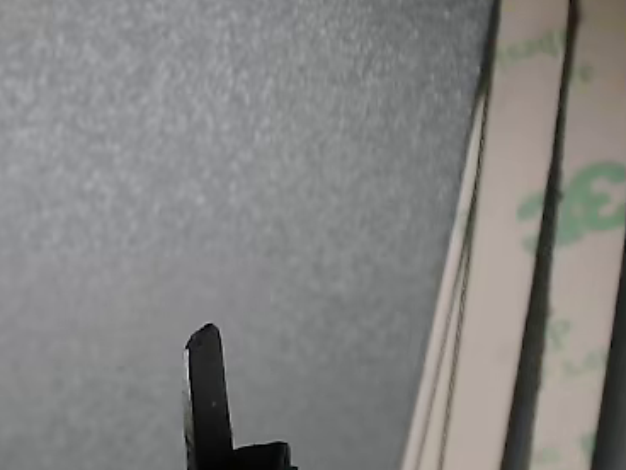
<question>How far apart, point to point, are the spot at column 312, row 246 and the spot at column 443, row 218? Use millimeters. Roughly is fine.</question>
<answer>Between the spot at column 312, row 246 and the spot at column 443, row 218, the distance is 24 millimeters.</answer>
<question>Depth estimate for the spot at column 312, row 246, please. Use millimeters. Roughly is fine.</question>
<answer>Seen from the camera, the spot at column 312, row 246 lies at a depth of 210 millimeters.</answer>
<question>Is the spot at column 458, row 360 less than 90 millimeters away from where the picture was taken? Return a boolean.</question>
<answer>False</answer>
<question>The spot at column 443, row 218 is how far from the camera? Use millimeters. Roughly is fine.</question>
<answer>The spot at column 443, row 218 appears at a camera distance of 204 millimeters.</answer>
